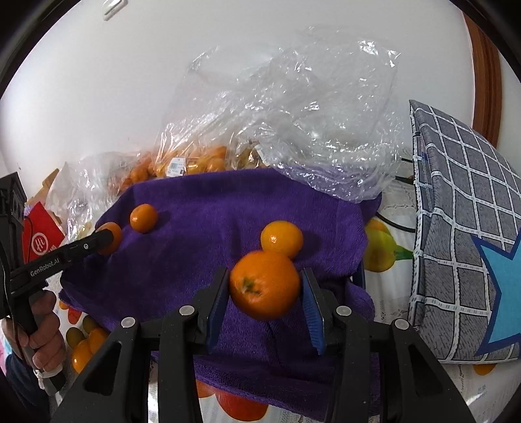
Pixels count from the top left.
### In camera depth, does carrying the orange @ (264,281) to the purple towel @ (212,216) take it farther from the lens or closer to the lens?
Farther.

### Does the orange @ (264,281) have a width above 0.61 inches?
Yes.

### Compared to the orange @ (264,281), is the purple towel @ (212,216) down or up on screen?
Up.

